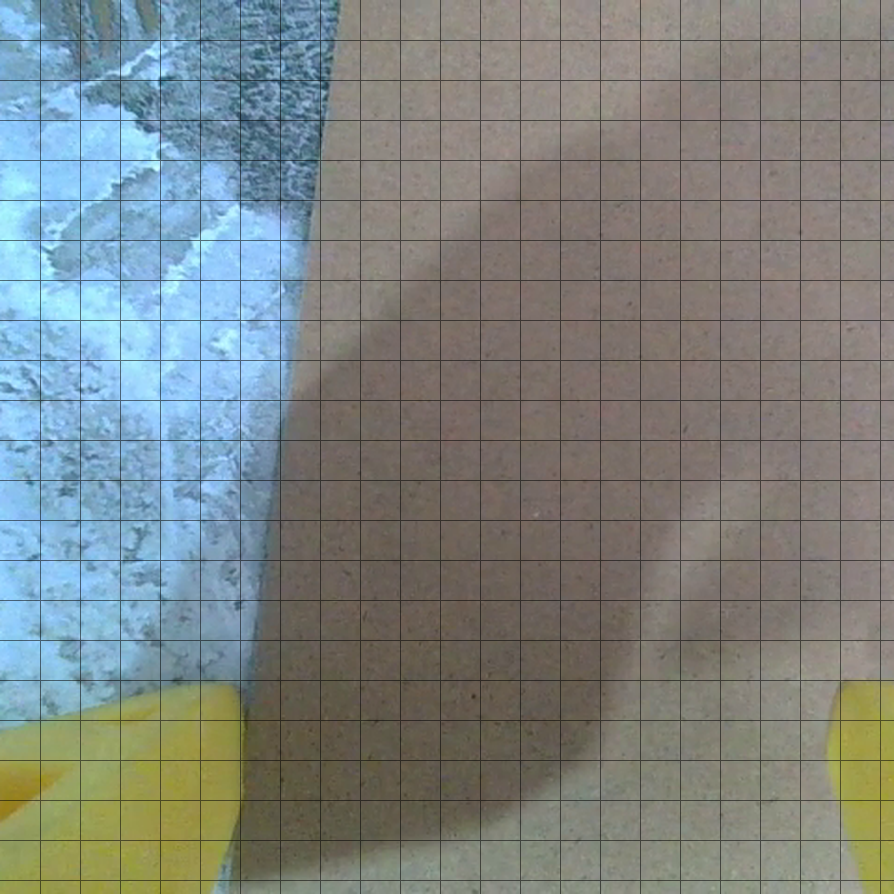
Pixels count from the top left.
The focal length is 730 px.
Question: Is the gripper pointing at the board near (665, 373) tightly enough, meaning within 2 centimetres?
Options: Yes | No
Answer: No

